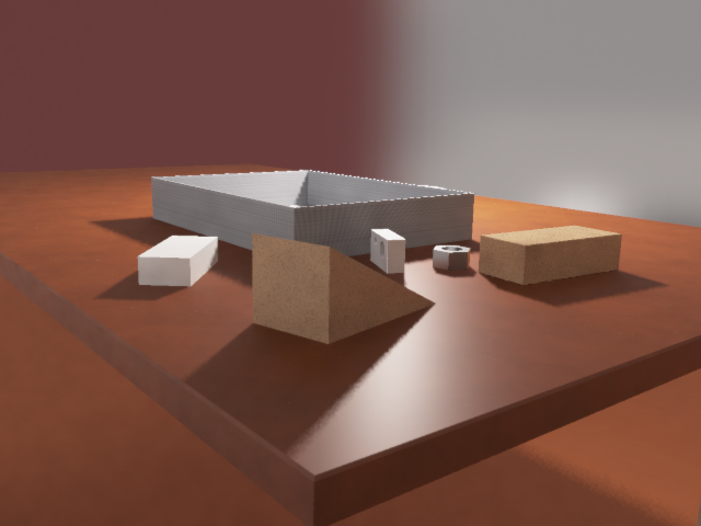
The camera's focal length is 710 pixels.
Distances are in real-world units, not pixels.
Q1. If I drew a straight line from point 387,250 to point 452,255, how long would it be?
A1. 7.6 centimeters

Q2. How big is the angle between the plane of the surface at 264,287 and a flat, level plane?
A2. 90 deg

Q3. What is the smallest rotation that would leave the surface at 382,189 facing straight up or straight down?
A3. 90 deg

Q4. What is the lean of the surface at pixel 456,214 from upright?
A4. 0 deg

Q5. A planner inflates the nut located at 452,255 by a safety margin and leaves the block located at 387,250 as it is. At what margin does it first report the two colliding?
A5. 4.0 centimeters

